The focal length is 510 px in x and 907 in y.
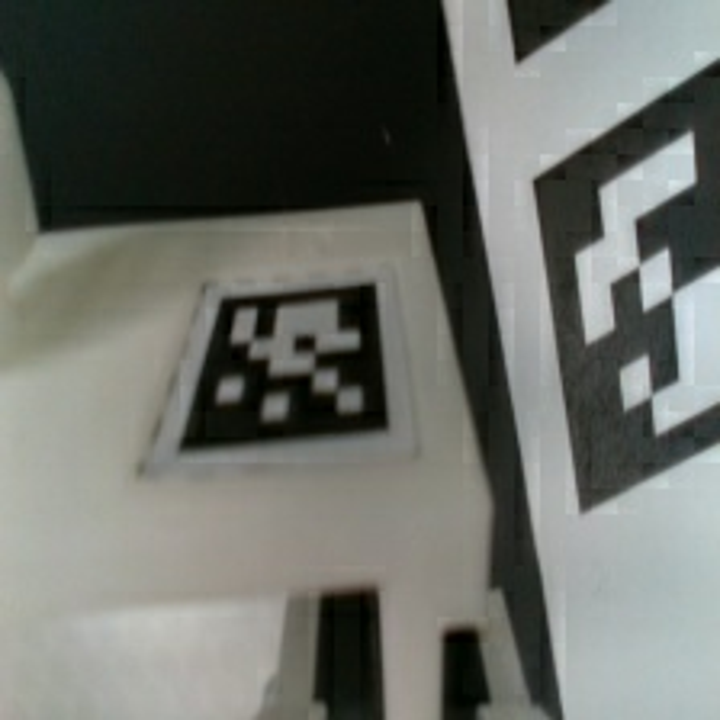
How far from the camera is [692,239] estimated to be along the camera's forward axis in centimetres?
10.7

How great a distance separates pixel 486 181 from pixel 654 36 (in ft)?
0.11

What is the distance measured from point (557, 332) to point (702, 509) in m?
0.05

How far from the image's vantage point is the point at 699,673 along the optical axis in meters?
0.14

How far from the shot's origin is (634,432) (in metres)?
0.12

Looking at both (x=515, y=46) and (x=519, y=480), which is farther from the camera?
(x=519, y=480)

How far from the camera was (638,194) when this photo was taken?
0.10m

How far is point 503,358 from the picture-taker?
11.5cm

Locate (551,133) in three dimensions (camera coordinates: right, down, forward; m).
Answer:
(0.038, -0.025, 0.103)

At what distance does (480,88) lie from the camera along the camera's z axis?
0.332 ft

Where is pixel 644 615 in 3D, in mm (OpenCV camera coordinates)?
(71, 37, 130)

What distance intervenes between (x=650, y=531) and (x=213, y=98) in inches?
4.56

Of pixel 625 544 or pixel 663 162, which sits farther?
pixel 625 544

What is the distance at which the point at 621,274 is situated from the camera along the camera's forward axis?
0.359 ft

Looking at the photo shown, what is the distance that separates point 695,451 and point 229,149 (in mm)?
112

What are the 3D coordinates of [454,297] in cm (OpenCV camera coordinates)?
(2.0, -0.7, 11.2)

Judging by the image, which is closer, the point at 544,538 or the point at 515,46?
the point at 515,46

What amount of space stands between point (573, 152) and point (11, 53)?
115 mm

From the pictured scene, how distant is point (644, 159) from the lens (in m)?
0.10

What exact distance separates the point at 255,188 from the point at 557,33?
0.205ft

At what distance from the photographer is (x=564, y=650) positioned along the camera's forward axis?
0.433ft
